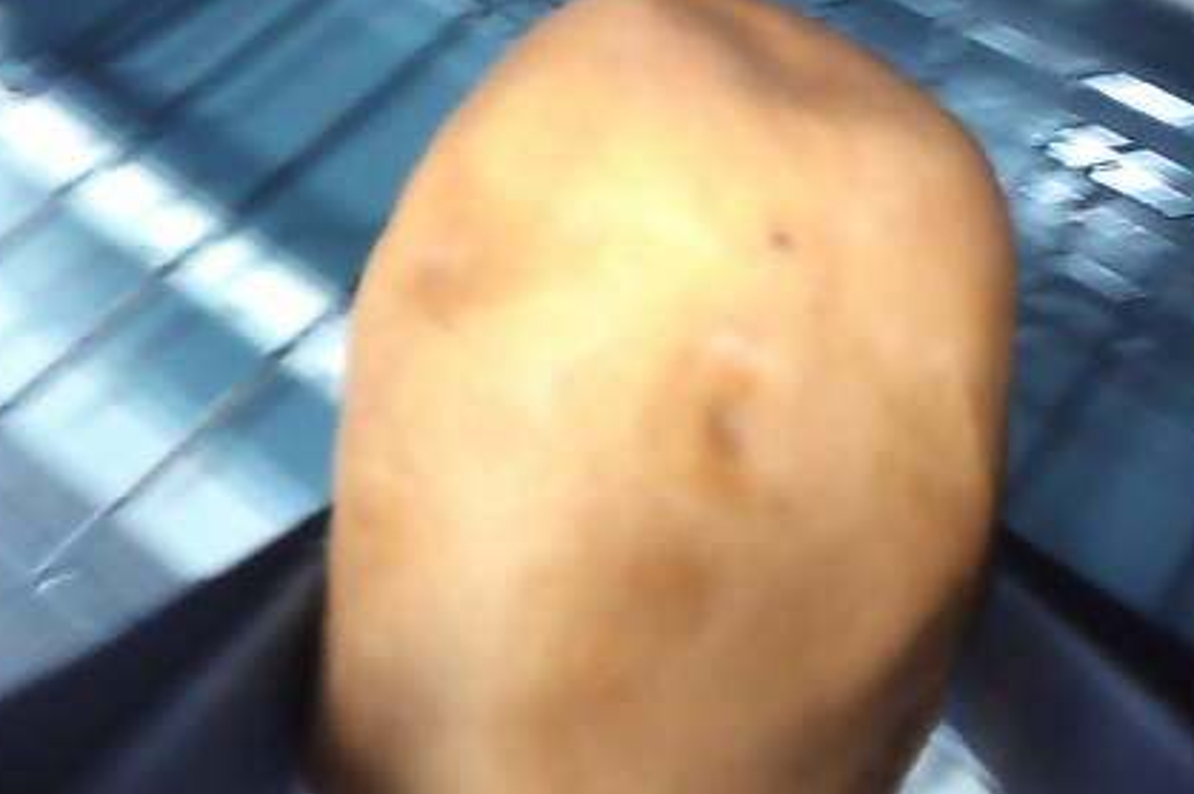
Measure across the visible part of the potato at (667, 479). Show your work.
Actual size ≈ 5.2 cm
Edge pixels: (338, 450), (992, 508)
Apparent size = √((992 − 338)² + (508 − 450)²) = 657 px
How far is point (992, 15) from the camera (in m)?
0.27
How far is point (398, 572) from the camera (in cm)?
9.6
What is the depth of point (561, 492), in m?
0.09
